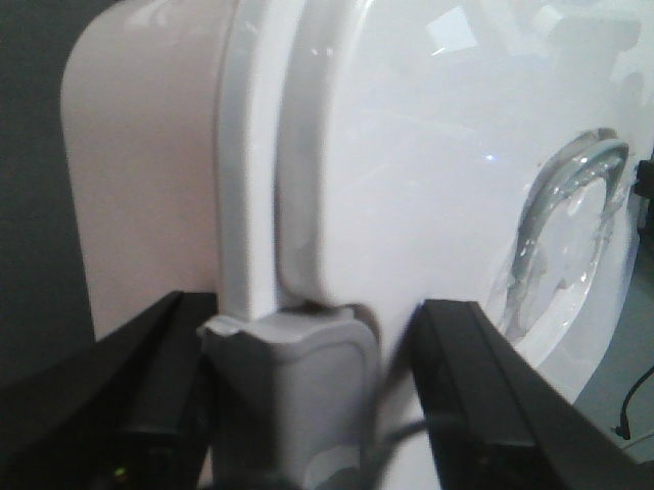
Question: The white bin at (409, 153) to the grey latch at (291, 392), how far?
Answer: Straight line: 5.0 cm.

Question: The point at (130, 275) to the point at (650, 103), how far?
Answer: Straight line: 21.6 cm.

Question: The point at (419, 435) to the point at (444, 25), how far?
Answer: Straight line: 11.0 cm.

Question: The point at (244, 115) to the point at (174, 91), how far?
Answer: Straight line: 1.7 cm.

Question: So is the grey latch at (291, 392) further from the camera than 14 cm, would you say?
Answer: No.

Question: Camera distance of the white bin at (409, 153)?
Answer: It's about 9.9 cm away.

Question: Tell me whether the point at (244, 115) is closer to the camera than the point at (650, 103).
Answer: Yes.

